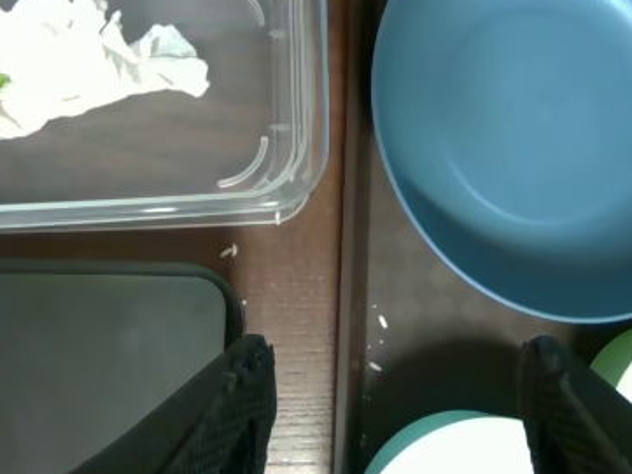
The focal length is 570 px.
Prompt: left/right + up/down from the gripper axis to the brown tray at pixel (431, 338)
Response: 1.9 cm right, then 13.1 cm down.

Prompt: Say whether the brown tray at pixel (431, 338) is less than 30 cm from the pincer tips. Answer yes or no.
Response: Yes.

